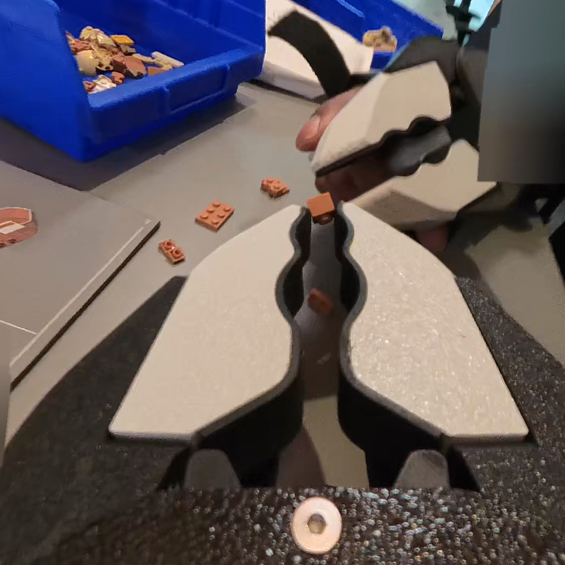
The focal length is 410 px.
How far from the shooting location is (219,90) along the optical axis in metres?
0.341

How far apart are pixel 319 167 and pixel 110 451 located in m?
0.109

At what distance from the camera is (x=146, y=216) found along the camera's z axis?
0.261m

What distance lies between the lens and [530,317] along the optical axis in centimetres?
28.1

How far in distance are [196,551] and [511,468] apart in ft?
0.141

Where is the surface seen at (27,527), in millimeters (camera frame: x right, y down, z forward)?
(-31, 30, 59)

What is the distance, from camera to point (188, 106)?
0.315m

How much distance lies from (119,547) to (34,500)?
0.055 feet

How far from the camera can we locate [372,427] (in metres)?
0.071

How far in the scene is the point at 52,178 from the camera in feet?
0.889

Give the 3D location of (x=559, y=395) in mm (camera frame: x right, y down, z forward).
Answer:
(46, 18, 66)

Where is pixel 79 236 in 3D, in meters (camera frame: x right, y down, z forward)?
(-0.110, -0.029, 0.241)

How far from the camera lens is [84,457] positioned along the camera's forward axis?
0.066 meters

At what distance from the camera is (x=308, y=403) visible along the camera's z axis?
0.206m

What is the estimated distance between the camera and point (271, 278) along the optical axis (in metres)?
0.095

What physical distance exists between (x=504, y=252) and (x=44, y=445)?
343 mm
